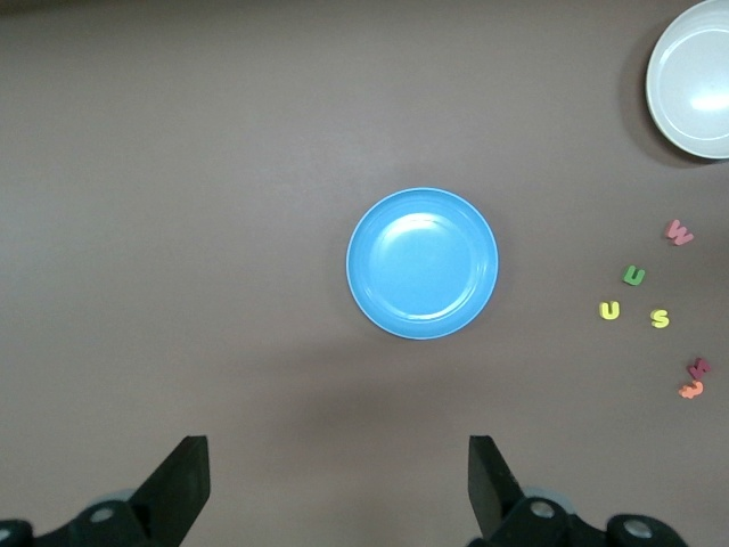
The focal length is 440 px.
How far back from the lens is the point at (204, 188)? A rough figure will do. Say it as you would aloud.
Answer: twenty-three inches
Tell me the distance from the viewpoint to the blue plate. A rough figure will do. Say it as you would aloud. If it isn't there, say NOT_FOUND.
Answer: twenty-three inches
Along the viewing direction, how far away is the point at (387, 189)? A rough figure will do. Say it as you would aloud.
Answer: twenty-three inches
